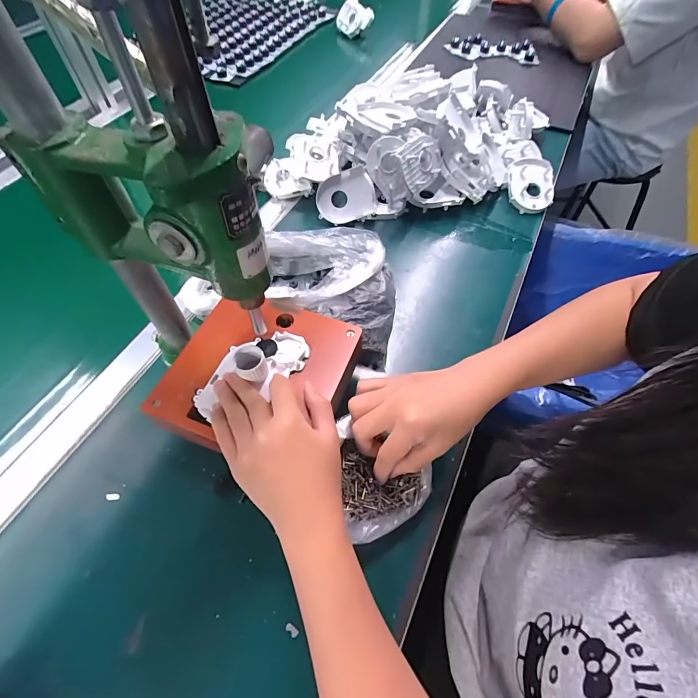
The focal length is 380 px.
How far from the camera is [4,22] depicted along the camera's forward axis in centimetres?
18.2

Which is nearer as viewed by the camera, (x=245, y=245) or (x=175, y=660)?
(x=245, y=245)

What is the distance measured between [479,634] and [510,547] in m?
0.102

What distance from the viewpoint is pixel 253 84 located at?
2.694 ft

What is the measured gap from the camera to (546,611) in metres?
0.246

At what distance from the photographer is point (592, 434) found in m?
0.264

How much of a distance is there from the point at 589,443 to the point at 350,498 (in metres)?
0.190

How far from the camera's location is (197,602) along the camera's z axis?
315mm

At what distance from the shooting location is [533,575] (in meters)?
0.280

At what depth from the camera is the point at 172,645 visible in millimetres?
300

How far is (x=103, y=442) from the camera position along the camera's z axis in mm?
382

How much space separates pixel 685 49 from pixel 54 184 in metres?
1.170

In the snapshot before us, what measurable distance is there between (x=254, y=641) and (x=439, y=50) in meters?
1.068

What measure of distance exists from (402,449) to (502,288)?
297 millimetres

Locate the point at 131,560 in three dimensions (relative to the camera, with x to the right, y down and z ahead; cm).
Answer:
(-18.6, 18.1, 32.8)

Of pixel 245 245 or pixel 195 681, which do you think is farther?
pixel 195 681

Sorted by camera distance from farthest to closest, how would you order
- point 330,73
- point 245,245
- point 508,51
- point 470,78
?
point 330,73
point 508,51
point 470,78
point 245,245

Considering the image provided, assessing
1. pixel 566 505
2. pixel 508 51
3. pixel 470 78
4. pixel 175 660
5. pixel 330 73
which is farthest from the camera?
pixel 330 73

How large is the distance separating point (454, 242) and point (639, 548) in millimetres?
412

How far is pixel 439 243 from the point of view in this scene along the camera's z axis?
0.537 metres

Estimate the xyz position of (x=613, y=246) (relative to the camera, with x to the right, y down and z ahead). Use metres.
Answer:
(0.501, -0.194, 0.729)

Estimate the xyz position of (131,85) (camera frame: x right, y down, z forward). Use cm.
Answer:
(-10.4, -12.6, 18.3)

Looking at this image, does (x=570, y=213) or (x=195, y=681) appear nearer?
(x=195, y=681)
